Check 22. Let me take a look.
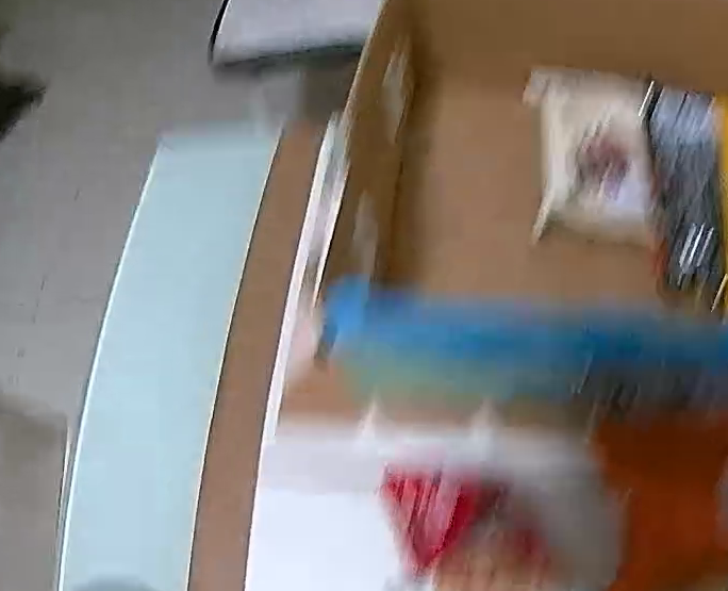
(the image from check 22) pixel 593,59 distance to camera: 15.9 in
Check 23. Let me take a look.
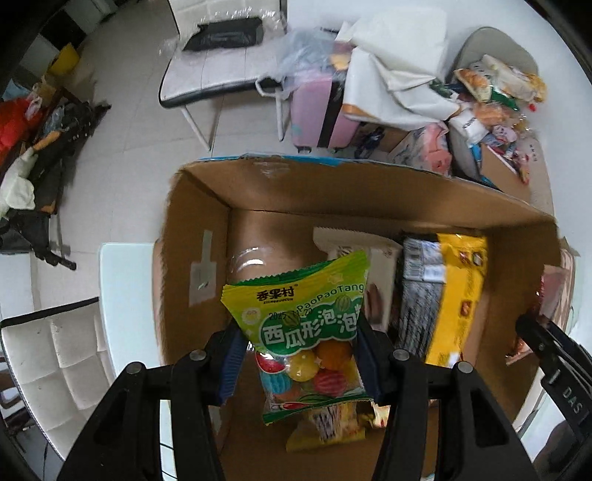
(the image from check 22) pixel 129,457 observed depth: 14.6 in
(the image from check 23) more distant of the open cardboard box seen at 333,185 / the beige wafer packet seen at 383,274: the beige wafer packet
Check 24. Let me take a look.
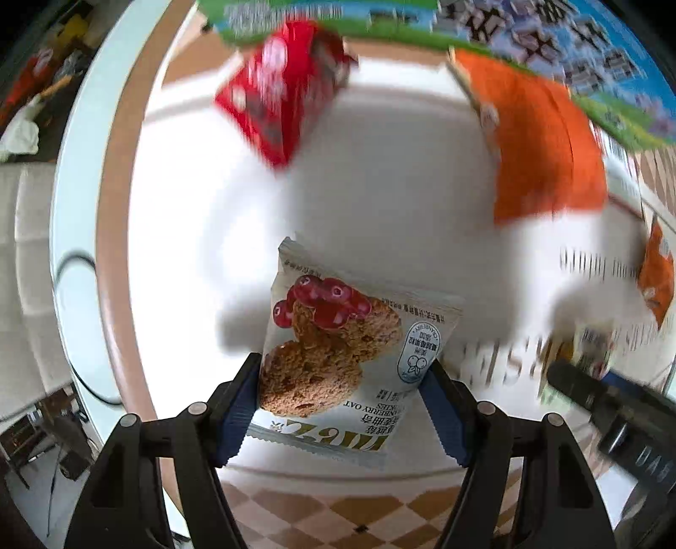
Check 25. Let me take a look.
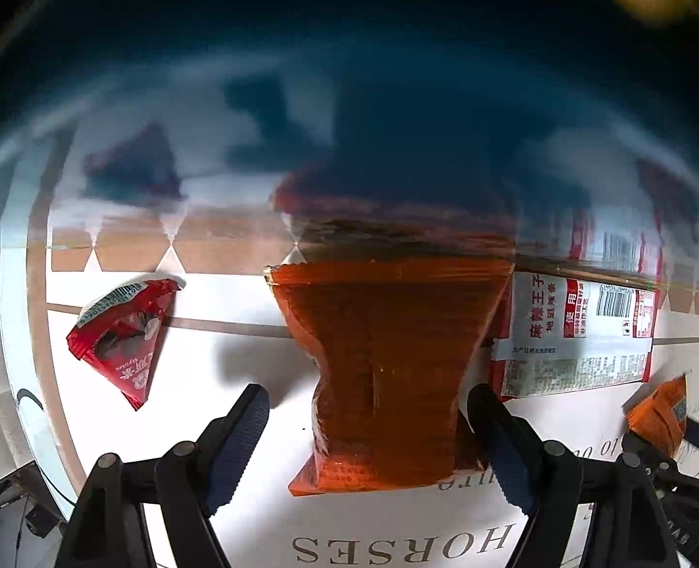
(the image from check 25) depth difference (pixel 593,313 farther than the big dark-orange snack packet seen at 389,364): 0.8 in
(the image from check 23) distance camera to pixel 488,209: 5.4 in
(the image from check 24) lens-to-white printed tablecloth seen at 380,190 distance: 3.9 in
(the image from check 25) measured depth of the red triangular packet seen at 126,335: 4.0 in
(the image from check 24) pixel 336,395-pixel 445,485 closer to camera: pixel 336,395
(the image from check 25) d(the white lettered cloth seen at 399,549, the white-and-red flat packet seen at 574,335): 5.9 in
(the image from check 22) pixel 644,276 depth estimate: 14.3 in
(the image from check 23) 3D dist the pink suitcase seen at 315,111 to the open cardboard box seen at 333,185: 24.4 in
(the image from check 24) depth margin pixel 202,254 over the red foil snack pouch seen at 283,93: 1.3 in
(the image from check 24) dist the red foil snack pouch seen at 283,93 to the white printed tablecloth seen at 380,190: 2.1 in
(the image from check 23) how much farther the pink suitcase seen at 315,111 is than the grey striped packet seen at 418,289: 16.8 in
